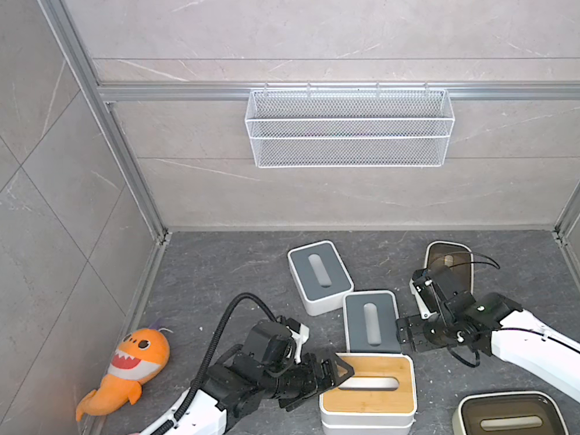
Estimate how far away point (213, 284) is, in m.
1.110
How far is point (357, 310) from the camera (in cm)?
99.5
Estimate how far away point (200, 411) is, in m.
0.537
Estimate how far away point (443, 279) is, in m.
0.660
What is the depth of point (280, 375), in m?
0.649
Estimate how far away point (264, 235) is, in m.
1.224
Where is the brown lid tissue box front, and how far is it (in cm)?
(489, 430), 81.3 cm
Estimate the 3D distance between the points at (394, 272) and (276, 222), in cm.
39.0
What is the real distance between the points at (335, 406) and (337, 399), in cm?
1.6
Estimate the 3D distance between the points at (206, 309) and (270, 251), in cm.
23.9
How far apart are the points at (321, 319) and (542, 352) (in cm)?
59.6
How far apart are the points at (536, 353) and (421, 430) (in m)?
0.413
